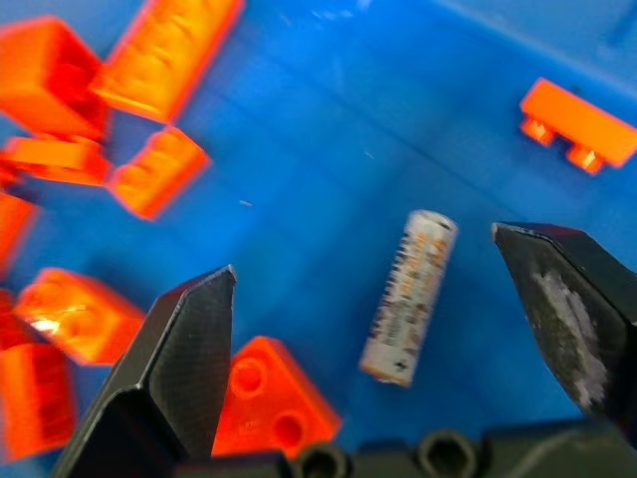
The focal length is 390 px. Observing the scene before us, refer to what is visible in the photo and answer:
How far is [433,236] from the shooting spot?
114 mm

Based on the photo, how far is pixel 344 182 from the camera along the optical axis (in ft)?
0.426

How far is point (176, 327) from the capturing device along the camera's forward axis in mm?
73

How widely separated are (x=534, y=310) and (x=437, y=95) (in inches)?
3.27

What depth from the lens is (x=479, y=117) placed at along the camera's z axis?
0.131 metres

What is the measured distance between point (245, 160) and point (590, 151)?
0.349 ft

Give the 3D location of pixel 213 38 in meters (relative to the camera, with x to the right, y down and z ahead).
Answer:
(-0.038, -0.077, 0.150)

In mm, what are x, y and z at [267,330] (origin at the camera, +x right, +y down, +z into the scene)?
(-14, 27, 118)

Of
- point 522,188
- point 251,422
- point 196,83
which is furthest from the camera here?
point 196,83

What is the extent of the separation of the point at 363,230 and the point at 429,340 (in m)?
0.038

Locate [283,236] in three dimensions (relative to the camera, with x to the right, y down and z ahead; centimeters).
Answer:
(-1.0, -0.1, 12.5)

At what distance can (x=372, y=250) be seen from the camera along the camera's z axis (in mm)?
121

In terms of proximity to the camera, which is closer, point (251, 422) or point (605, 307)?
point (605, 307)

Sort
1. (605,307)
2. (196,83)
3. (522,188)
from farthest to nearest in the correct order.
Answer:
(196,83)
(522,188)
(605,307)

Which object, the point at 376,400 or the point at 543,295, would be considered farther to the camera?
the point at 376,400

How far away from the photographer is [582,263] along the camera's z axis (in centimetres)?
7.1

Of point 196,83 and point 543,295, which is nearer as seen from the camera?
point 543,295

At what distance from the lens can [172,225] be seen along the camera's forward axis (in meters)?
0.134

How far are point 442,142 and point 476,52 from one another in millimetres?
36

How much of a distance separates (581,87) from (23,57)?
18.3 centimetres

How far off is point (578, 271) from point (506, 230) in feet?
0.087

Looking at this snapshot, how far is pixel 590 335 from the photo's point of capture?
2.65 inches

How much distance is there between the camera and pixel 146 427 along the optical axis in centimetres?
6.4
